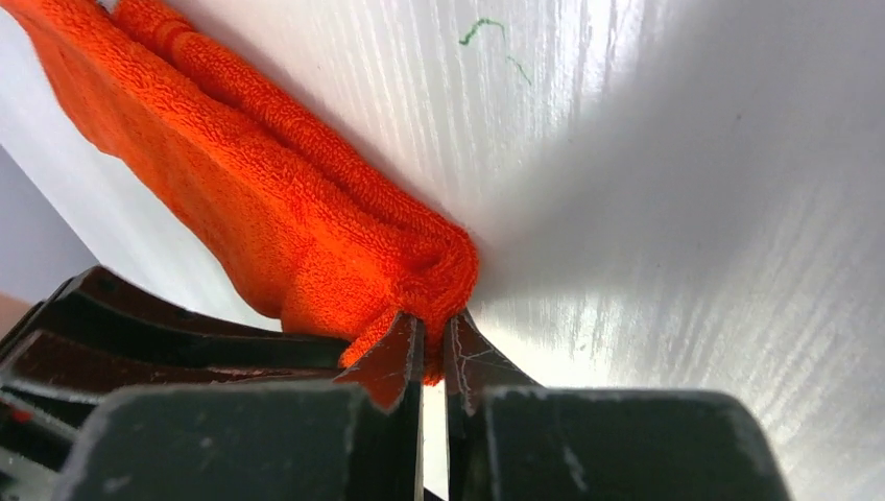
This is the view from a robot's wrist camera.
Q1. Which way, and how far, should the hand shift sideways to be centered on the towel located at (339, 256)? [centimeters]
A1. From here, 3.0 centimeters left.

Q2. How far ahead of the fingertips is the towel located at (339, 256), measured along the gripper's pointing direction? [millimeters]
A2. Around 8 millimeters to go.

